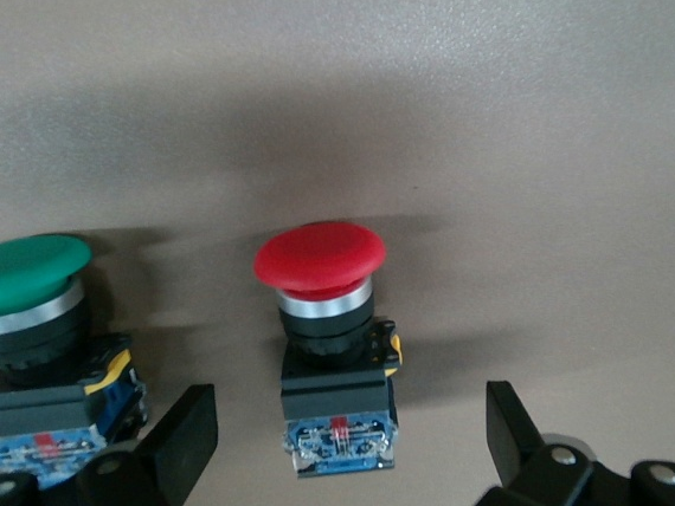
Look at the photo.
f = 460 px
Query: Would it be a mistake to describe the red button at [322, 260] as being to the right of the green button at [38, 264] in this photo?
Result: No.
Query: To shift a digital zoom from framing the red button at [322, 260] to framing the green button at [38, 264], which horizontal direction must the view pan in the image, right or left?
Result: Left.
